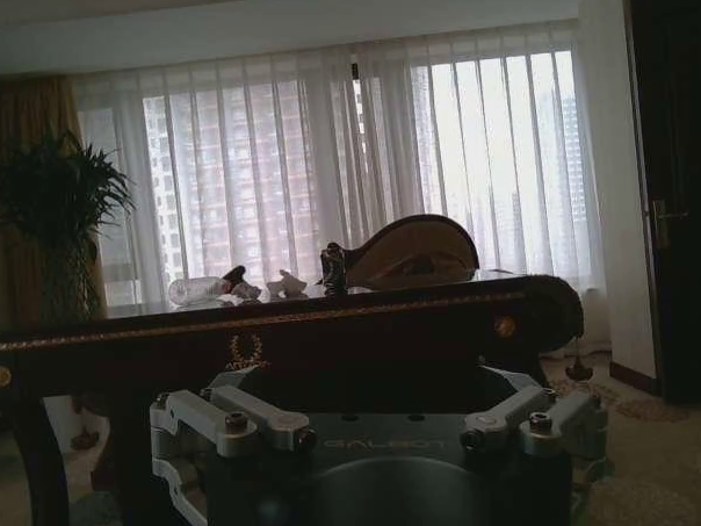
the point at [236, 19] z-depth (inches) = 96.2
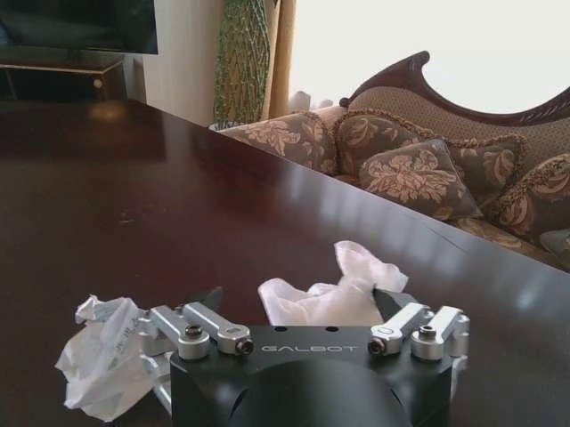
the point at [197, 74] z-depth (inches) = 101.2
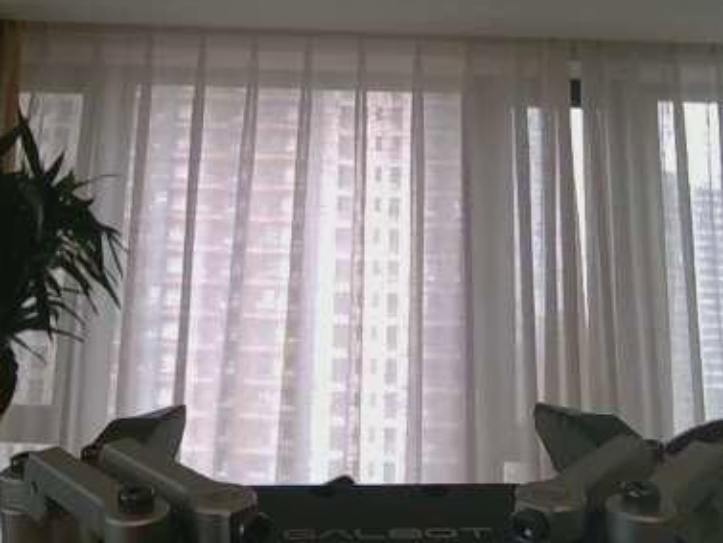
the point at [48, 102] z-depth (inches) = 100.0
